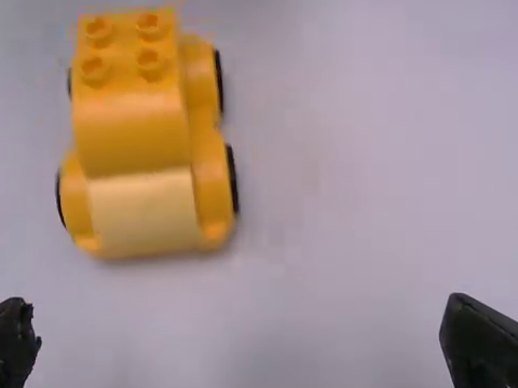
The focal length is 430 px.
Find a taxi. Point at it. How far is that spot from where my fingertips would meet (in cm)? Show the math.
Where the fingertips would meet: pixel (237, 320), depth ≈ 9.5 cm
Taxi: pixel (141, 133), depth ≈ 12.6 cm
Ahead = object depth - fingertip depth = 12.6 - 9.5 = 3.1 cm
Right of the fingertips ≈ -2.8 cm
Down from the fingertips ≈ -4.5 cm
Distance = √(ahead² + right² + down²) = √(3.1² + (-2.8)² + (-4.5)²) = 6.1 cm
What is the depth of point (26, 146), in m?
0.183
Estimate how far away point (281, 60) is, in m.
0.206
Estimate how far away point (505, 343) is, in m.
0.072
